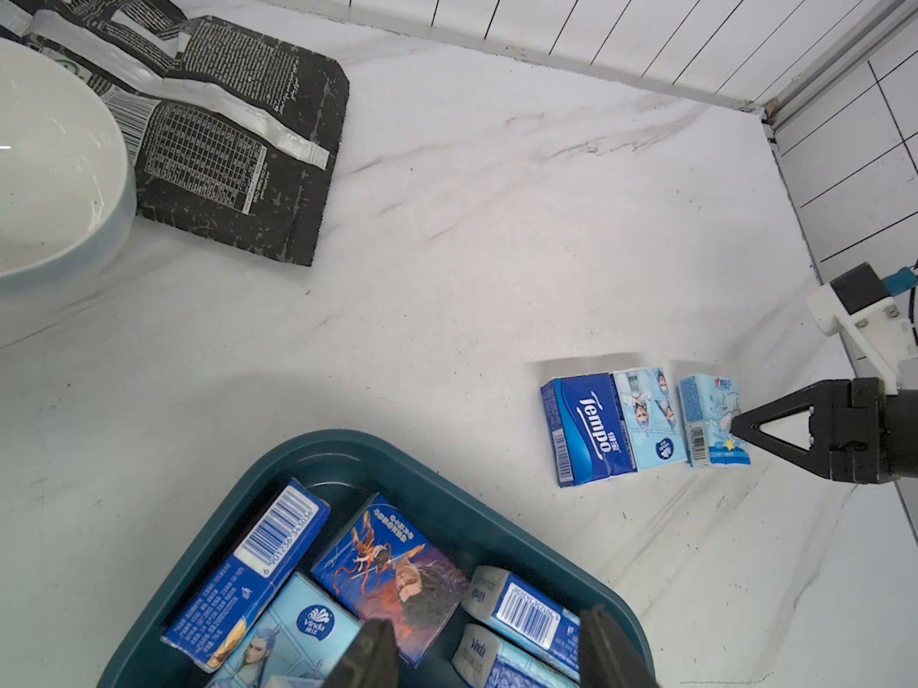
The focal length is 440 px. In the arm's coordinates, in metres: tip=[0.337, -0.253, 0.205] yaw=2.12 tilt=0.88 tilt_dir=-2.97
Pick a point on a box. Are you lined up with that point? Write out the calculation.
Box: at (300, 450)
Spot straight below the gripper: (355, 579)
Offset right in the picture ≈ -0.034 m
Offset up in the picture ≈ 0.056 m
Picture right, in the arm's axes = (cos(yaw), sin(yaw)) = (cos(2.12), sin(2.12)) = (-0.522, 0.853)
Picture up, in the arm's axes = (-sin(yaw), cos(yaw)) = (-0.853, -0.522)
Move = offset right × picture right + offset up × picture up = -0.034 × (-0.522, 0.853) + 0.056 × (-0.853, -0.522) = (-0.030, -0.058) m
Goal = tip + move = (0.337, -0.253) + (-0.030, -0.058) = (0.307, -0.311) m
Distance to move = √((-0.030)² + (-0.058)²) = 0.065 m
Lined up (within 0.02 m)? 0.065 ≥ 0.02, so no
